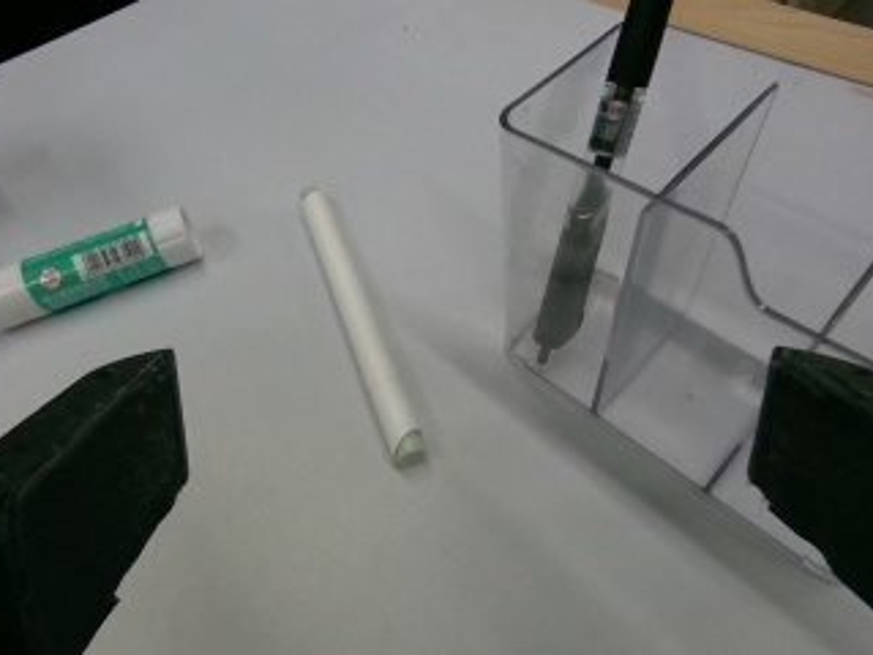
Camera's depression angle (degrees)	53 deg
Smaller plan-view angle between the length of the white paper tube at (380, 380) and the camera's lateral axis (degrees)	69 deg
